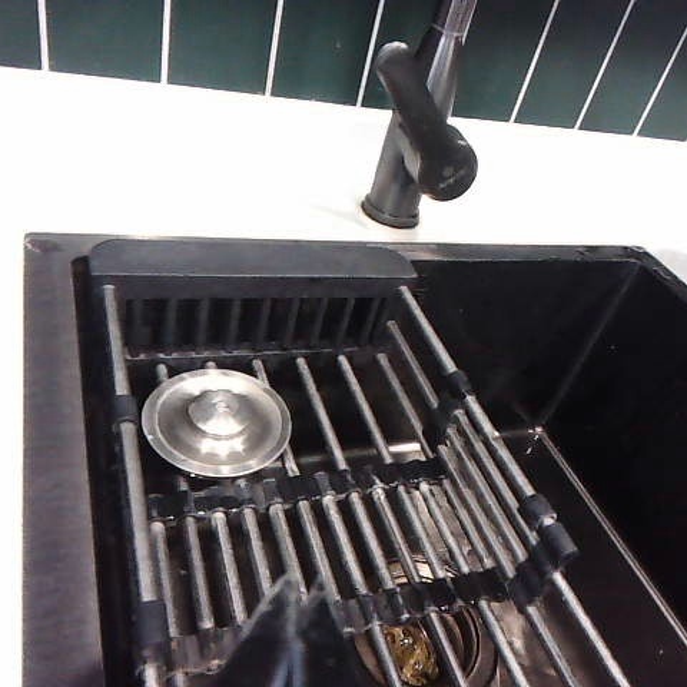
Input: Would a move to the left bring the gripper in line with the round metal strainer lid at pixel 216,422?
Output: yes
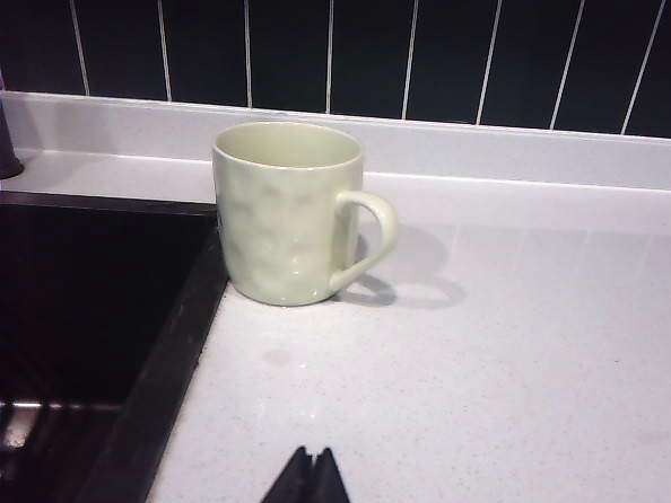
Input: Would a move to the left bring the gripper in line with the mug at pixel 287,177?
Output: yes
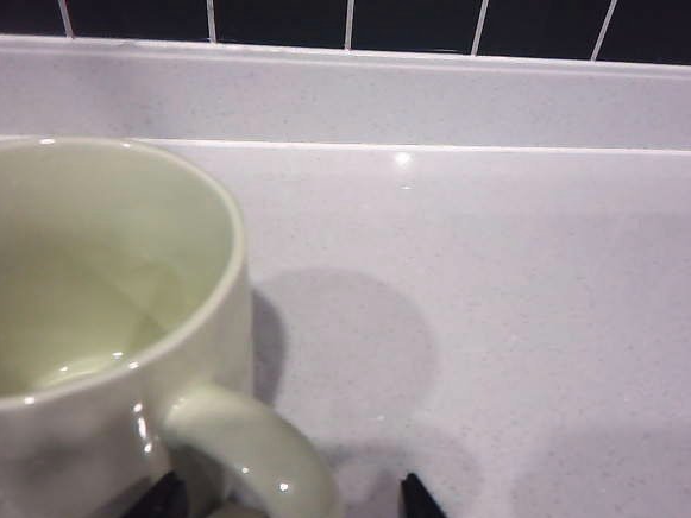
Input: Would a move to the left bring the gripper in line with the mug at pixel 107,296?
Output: yes
